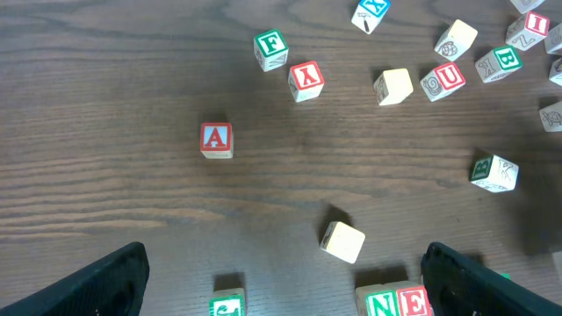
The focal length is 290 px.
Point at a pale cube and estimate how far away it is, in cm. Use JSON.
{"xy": [392, 86], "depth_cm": 31.6}
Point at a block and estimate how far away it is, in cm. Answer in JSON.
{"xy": [457, 39], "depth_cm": 34.0}
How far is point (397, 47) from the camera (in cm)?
36.5
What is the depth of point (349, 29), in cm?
36.6
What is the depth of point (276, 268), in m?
0.290
